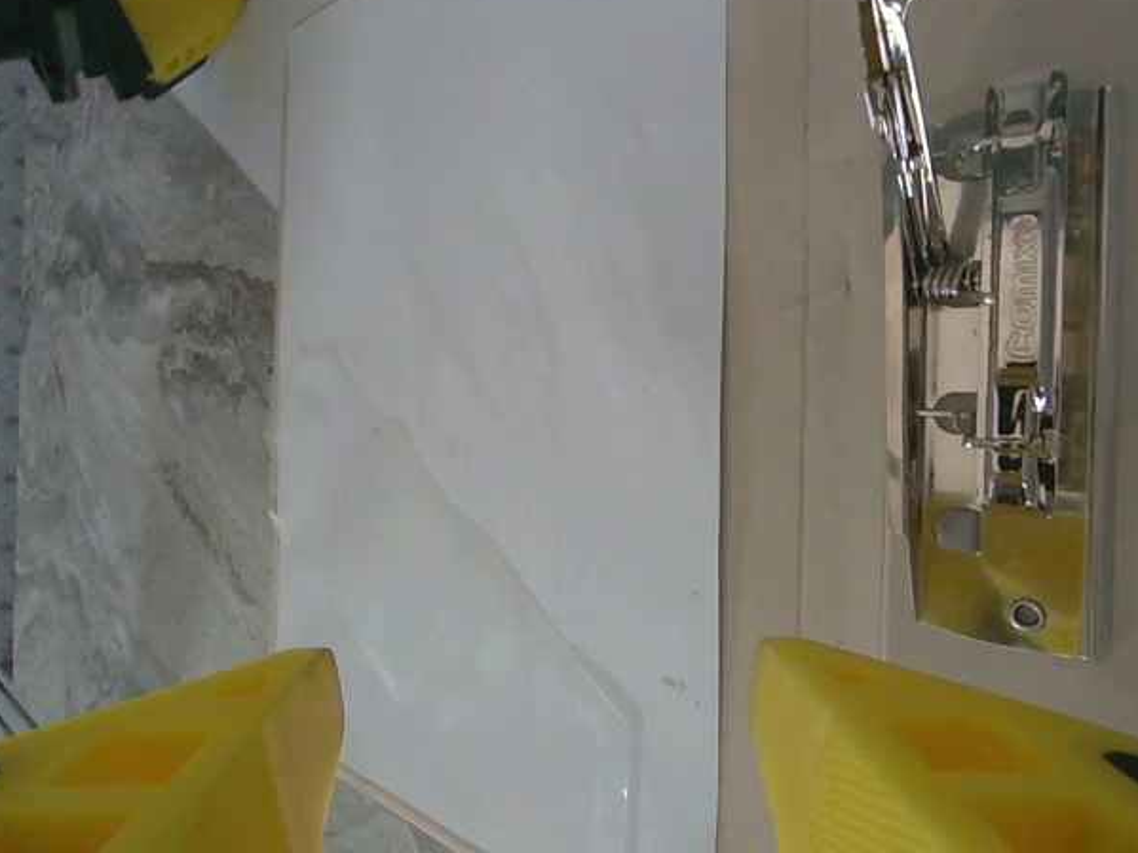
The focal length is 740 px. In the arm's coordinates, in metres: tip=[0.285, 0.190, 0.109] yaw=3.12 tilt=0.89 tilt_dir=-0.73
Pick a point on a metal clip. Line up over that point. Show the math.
Metal clip: at (1002, 361)
Spot straight below the gripper: (835, 583)
Offset right in the image ≈ 0.036 m
Offset up in the image ≈ 0.044 m
Image right, in the arm's axes = (cos(yaw), sin(yaw)) = (cos(3.12), sin(3.12)) = (-1.000, 0.022)
Image up, in the arm's axes = (-sin(yaw), cos(yaw)) = (-0.022, -1.000)
Move = offset right × image right + offset up × image up = 0.036 × (-1.000, 0.022) + 0.044 × (-0.022, -1.000) = (-0.037, -0.043) m
Target = tip + move = (0.285, 0.190) + (-0.037, -0.043) = (0.248, 0.147) m
Distance to move = √((-0.037)² + (-0.043)²) = 0.057 m
Lined up already (within 0.02 m)? 0.057 ≥ 0.02, so no
